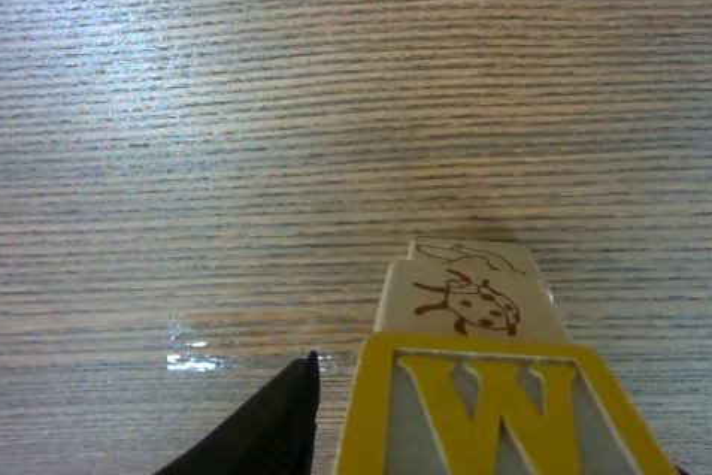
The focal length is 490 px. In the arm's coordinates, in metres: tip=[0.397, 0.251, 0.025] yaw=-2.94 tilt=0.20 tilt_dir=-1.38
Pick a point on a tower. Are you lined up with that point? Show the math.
Tower: pixel (466, 384)
Where the gripper would land: (425, 307)
Gap right in the image ≈ 0.005 m
Gap up in the image ≈ 0.016 m (as if seen from straight overhead; perspective puts the point's pixel below the landing spot)
Image right, in the arm's axes = (cos(yaw), sin(yaw)) = (cos(-2.94), sin(-2.94)) = (-0.980, -0.200)
Image up, in the arm's axes = (-sin(yaw), cos(yaw)) = (0.200, -0.980)
Move = gap right × image right + gap up × image up = 0.005 × (-0.980, -0.200) + 0.016 × (0.200, -0.980) = (-0.002, -0.017) m
Target = tip + move = (0.397, 0.251) + (-0.002, -0.017) = (0.395, 0.234) m
Length of the move = √((-0.002)² + (-0.017)²) = 0.017 m
Lined up (within 0.02 m)? 0.017 < 0.02, so yes
